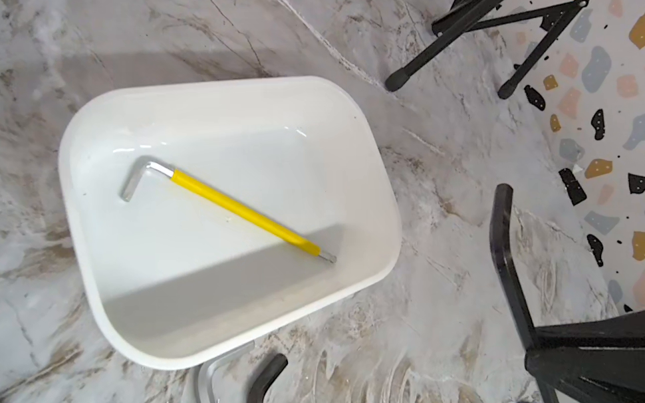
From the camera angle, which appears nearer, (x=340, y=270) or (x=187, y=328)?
(x=187, y=328)

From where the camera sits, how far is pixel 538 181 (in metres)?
0.642

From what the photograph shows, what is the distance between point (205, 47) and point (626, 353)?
350 mm

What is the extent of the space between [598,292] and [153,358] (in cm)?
63.3

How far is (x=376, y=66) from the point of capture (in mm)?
507

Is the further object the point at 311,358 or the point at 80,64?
the point at 311,358

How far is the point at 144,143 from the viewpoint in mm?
323

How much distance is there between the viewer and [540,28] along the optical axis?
0.718 m

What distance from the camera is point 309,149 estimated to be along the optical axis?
41.1 centimetres

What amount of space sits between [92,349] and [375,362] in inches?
9.12

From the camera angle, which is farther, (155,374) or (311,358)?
(311,358)

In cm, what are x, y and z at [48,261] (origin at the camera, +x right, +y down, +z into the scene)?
(-17.5, 3.5, 27.7)

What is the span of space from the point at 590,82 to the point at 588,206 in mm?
182

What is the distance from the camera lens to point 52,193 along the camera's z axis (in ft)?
0.943

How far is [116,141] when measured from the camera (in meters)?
0.306

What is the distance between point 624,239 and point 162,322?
70.1 cm

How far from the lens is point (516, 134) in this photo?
64.4cm

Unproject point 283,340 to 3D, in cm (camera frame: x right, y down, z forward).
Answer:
(-3.2, 10.2, 35.8)

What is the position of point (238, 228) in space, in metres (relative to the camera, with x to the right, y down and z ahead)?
(-0.068, 0.020, 0.355)

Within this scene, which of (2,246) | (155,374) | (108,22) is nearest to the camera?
(2,246)

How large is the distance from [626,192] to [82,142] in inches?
29.08

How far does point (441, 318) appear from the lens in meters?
0.464

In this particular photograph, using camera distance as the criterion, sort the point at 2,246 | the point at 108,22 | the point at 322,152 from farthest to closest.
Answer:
1. the point at 322,152
2. the point at 108,22
3. the point at 2,246
